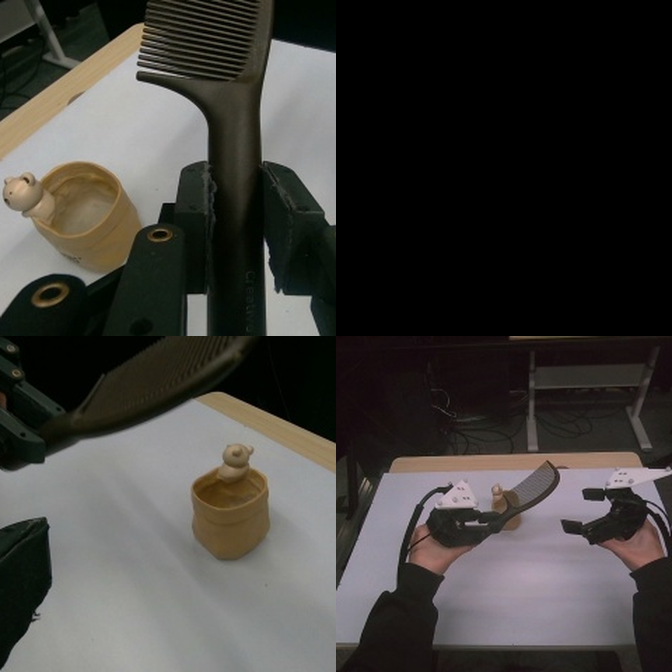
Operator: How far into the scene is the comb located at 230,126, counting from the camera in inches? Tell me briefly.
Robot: Its depth is about 3.3 in.
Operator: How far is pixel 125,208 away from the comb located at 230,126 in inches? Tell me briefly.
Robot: Around 7.1 in.
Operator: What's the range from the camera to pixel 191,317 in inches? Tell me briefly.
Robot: Close to 9.7 in.
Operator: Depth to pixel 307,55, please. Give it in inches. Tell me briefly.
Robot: 17.7 in or so.
